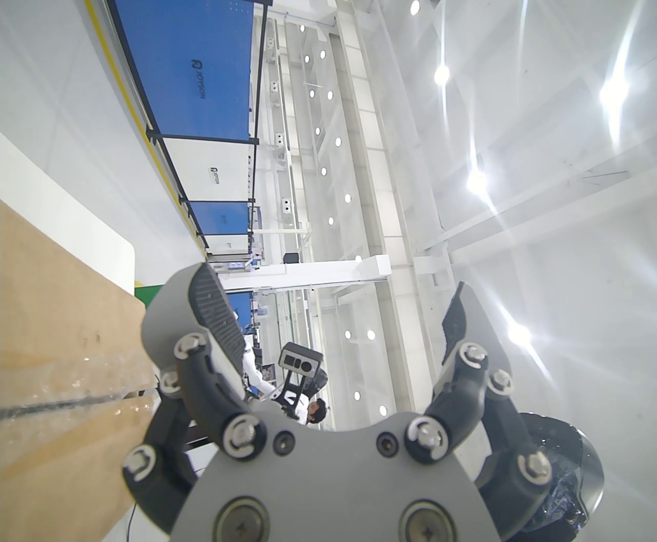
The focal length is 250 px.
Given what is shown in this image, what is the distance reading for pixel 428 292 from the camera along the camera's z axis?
516.8 cm

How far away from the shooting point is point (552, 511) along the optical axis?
12.95 inches

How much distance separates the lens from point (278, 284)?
5.991 m

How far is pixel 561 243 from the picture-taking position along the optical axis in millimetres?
3317

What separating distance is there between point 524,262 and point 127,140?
5.107 meters

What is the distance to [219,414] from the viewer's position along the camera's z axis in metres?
0.064

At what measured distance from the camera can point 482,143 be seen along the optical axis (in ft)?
12.967

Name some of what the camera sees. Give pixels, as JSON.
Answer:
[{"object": "box", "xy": [53, 307]}]

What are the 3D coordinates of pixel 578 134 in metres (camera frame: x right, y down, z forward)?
(3.185, -1.796, 2.934)

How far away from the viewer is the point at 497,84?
11.878 feet

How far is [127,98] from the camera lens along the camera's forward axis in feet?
6.469

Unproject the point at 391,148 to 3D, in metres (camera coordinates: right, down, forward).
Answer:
(1.255, -2.767, 5.493)

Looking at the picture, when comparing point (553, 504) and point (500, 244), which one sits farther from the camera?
point (500, 244)

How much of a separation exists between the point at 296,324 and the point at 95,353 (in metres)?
7.249

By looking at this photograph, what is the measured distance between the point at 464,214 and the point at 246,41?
4.035 meters

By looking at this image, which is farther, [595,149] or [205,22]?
[595,149]

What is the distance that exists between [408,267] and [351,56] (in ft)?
17.372

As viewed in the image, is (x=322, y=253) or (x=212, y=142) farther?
(x=322, y=253)
